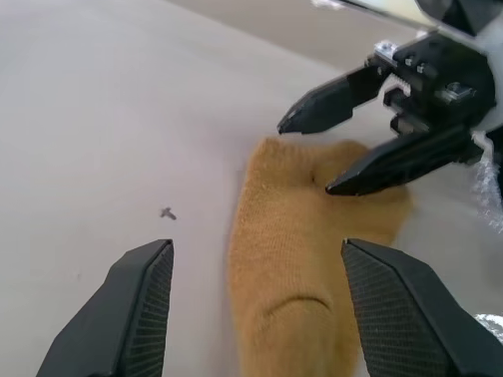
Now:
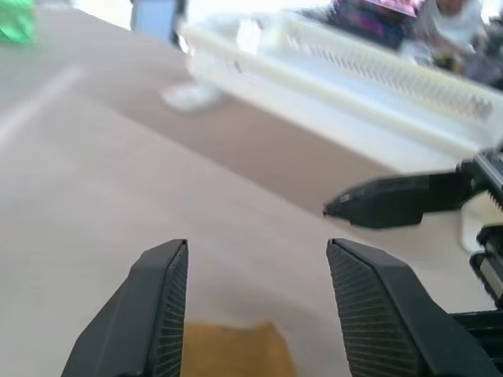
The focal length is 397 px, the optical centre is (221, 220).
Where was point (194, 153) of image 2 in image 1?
[168, 2]
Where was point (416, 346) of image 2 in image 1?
on the gripper
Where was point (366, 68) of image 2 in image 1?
out of view
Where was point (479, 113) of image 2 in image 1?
out of view
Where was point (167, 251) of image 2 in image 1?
on the gripper
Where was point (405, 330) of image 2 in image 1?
on the gripper
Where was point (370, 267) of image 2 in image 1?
on the gripper
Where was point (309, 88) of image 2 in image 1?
out of view
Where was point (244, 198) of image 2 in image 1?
[212, 30]
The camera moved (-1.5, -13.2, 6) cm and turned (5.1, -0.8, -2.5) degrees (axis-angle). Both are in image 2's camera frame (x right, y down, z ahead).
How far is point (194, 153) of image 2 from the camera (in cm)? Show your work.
Same point in image 1: (168, 2)
Lens distortion: small
Corrected for the turn = (168, 2) rotated by (-5.1, 0.8, 2.5) degrees = (184, 44)
Shift in y = 44 - 153 = -109 px
Pixels from centre = 44 - 220 = -176 px
Depth = (focal length * move down - pixels from centre * move ahead) / shift = (397 * (-13.2) - (-176) * 6) / (-109) = (-5240.4 - (-1056)) / (-109) = -4184.4 / (-109) = 38.4 cm
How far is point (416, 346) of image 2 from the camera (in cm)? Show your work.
Same point in image 1: it moves with the camera, so can't triangulate
Estimated depth ~ 6.1 cm
